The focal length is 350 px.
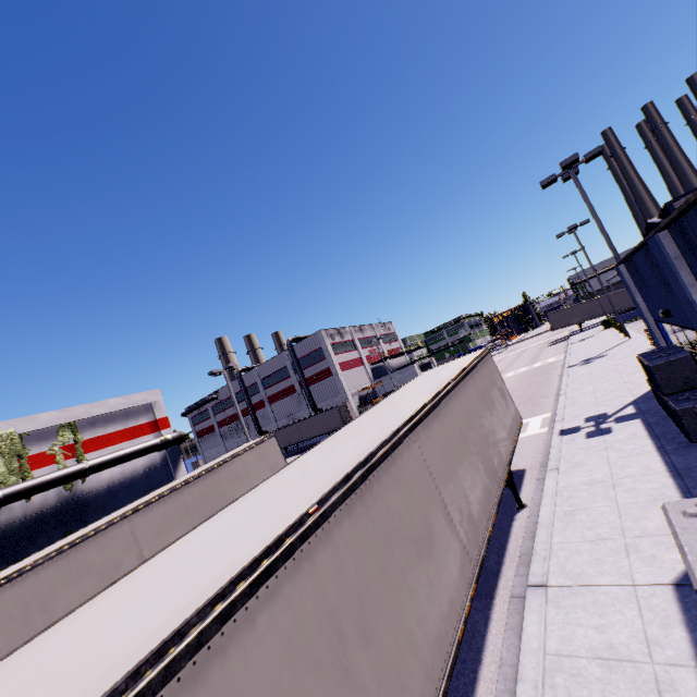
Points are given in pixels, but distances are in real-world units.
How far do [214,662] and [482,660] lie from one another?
16.7ft

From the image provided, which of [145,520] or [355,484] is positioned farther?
[145,520]

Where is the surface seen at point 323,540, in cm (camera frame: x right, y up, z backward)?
(-26, -205, -372)

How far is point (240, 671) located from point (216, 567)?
35.1 inches

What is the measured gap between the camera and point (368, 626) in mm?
3725

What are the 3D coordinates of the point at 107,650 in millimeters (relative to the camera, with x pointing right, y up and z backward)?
(-1849, -2317, -2672)

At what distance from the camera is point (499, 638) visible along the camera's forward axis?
577cm

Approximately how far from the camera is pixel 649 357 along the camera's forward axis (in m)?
10.1

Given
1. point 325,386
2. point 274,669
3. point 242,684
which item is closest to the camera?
point 242,684

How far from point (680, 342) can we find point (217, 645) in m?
15.3

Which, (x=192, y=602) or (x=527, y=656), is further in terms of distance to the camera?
(x=527, y=656)

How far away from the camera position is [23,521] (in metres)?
20.6

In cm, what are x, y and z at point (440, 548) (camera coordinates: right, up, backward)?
(140, -305, -532)

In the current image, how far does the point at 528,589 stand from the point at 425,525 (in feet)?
8.65

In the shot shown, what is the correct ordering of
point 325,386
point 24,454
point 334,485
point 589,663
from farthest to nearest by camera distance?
point 325,386 → point 24,454 → point 589,663 → point 334,485

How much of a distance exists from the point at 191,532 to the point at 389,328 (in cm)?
6682

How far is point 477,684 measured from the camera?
5227 mm

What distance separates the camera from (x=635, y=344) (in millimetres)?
23906

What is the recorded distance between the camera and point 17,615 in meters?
9.72

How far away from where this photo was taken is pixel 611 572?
18.8 ft

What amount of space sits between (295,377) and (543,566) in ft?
167

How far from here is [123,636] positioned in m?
2.79

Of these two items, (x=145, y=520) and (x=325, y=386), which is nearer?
(x=145, y=520)
